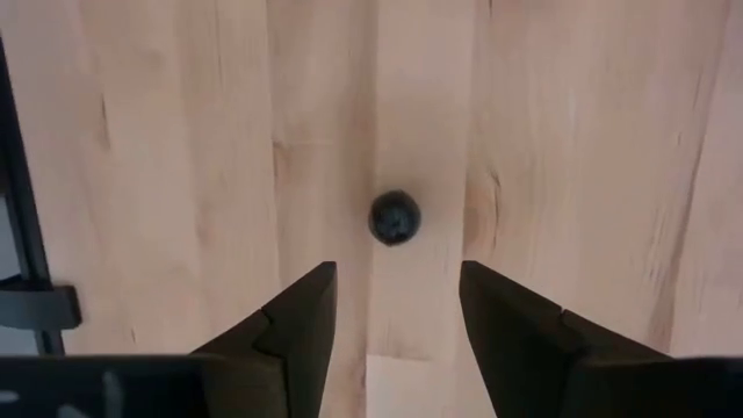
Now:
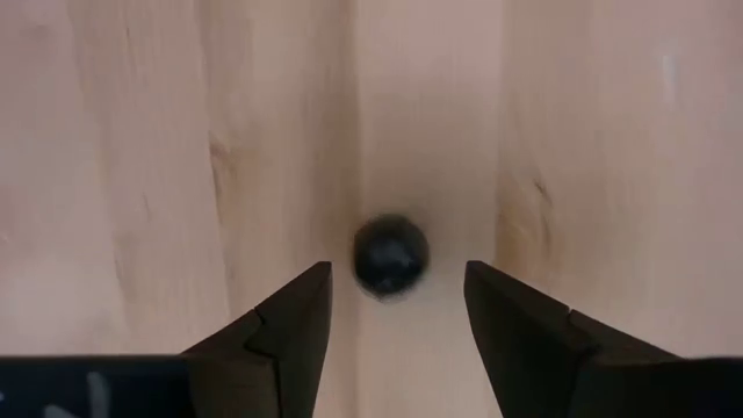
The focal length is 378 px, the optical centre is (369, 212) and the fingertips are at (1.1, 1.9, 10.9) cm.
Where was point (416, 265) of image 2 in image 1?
[411, 225]
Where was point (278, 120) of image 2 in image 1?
[321, 120]
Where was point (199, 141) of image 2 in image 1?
[264, 138]
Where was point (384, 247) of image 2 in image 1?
[390, 212]
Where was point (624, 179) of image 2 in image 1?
[548, 172]
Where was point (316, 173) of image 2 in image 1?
[345, 160]
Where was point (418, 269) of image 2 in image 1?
[413, 228]
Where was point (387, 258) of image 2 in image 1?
[392, 219]
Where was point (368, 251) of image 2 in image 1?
[380, 214]
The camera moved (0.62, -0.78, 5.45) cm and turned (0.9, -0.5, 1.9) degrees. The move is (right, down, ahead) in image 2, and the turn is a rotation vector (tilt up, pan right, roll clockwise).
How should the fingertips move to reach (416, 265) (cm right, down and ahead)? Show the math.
In image 1: (411, 225)
Lens distortion: small
Corrected for the turn = (411, 225) rotated by (-0.9, 0.5, -1.9) degrees = (415, 230)
Disparity in y = 230 − 265 = -35 px
Pixels from centre = 230 − 212 = 18 px
Depth = (focal length × move down − pixels from centre × move ahead) / disparity = (378 × (-0.78) − 18 × 5.45) / (-35) = (-294.84 − 98.1) / (-35) = -392.94 / (-35) = 11.2 cm
Right of the camera = (x − centre x) × depth / focal length = (416 − 369) × 11.2 / 378 = 1.4 cm
Down from the camera = (y − centre y) × depth / focal length = (265 − 212) × 11.2 / 378 = 1.6 cm
Offset = (right, down, depth) − fingertips = (1.4, 1.6, 11.2) − (1.1, 1.9, 10.9) = (0.3, -0.3, 0.3) cm
Between the fingers? yes
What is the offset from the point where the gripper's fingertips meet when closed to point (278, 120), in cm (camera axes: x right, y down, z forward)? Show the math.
In image 1: (321, 120)
Lens distortion: small
Corrected for the turn = (321, 120) rotated by (-0.9, 0.5, -1.9) degrees = (322, 128)
Disparity in x = 322 − 278 = 44 px
Pixels from centre = 322 − 369 = -47 px
Depth = (focal length × move right − pixels from centre × move ahead) / disparity = (378 × 0.62 − (-47) × 5.45) / 44 = (234.36 − (-256.15)) / 44 = 490.51 / 44 = 11.1 cm
Right of the camera = (x − centre x) × depth / focal length = (278 − 369) × 11.1 / 378 = -2.7 cm
Down from the camera = (y − centre y) × depth / focal length = (120 − 212) × 11.1 / 378 = -2.7 cm
Offset = (right, down, depth) − fingertips = (-2.7, -2.7, 11.1) − (1.1, 1.9, 10.9) = (-3.8, -4.6, 0.2) cm
Between the fingers? no
